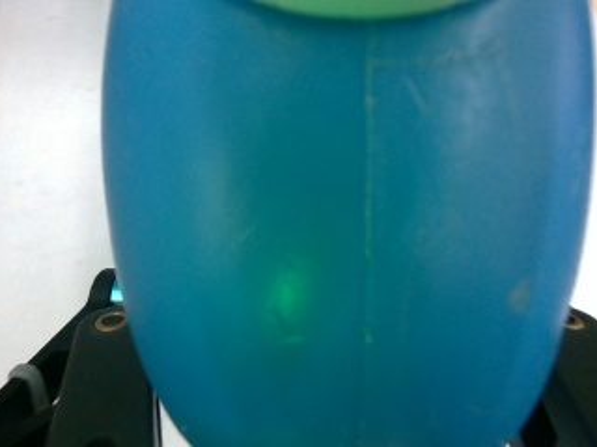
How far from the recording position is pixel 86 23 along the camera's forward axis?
311 millimetres

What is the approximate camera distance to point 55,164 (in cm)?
26.3

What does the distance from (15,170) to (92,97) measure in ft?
0.243

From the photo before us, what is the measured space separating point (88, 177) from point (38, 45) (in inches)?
5.15

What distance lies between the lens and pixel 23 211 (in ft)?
0.814

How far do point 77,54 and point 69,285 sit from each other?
0.602ft

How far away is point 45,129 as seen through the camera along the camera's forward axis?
272mm

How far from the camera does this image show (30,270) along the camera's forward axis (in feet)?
0.768

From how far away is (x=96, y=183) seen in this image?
0.260 metres

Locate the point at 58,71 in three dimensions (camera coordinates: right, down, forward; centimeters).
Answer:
(-18.1, -11.5, 29.2)

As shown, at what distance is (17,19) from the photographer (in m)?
0.307

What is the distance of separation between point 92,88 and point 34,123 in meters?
0.048

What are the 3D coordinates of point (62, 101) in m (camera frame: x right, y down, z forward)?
(-0.172, -0.089, 0.282)

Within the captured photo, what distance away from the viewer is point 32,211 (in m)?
0.249

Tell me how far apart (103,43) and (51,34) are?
0.044 metres

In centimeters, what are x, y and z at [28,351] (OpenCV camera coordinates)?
(-15.3, 7.2, 21.7)

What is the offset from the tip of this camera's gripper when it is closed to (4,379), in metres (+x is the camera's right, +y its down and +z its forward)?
(-0.162, 0.080, 0.097)

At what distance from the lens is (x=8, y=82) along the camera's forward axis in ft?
0.931

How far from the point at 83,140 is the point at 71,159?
16mm
